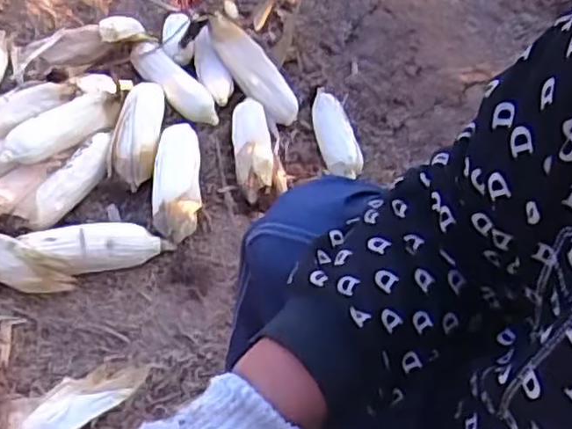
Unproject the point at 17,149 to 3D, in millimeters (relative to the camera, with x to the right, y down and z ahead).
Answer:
(-403, -98, 1030)

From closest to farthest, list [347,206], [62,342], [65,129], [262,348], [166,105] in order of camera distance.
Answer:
1. [262,348]
2. [347,206]
3. [62,342]
4. [65,129]
5. [166,105]

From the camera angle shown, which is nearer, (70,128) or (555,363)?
(555,363)

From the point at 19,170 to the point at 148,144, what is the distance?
20.3cm

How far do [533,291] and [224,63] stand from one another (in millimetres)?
974

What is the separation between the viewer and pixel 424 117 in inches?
48.11

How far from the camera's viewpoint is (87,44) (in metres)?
1.211

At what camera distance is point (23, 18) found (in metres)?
1.377

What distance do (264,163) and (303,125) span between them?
212mm

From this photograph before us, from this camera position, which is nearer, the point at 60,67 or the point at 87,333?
the point at 87,333

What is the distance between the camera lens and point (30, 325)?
0.930m

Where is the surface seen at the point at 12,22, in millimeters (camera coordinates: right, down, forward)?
(-540, -380, 1358)

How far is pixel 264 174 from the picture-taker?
1.079 metres

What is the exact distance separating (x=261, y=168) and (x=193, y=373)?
0.349 m

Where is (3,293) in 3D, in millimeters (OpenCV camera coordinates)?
(-390, 109, 950)

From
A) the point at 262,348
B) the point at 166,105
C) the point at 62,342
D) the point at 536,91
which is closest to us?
the point at 536,91

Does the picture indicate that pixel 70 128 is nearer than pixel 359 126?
Yes

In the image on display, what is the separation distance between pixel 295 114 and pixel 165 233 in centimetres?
38.7

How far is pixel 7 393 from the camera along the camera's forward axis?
0.857 meters

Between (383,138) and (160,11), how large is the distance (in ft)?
1.871

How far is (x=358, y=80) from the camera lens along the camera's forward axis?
1.324 metres

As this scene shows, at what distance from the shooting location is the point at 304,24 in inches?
56.37

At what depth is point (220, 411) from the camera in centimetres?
34.8
